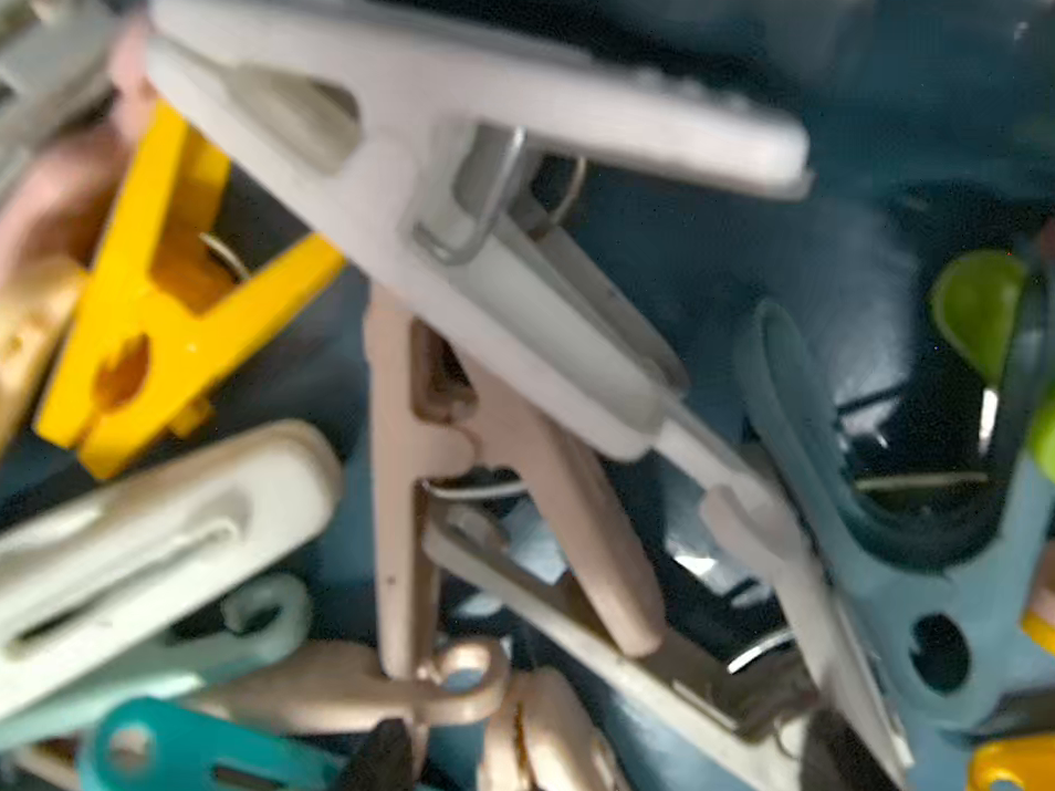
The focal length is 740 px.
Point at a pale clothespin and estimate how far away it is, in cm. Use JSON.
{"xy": [92, 574], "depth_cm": 8.7}
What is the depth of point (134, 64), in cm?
7.6
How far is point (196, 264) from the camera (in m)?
0.085
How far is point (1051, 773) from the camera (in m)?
0.094
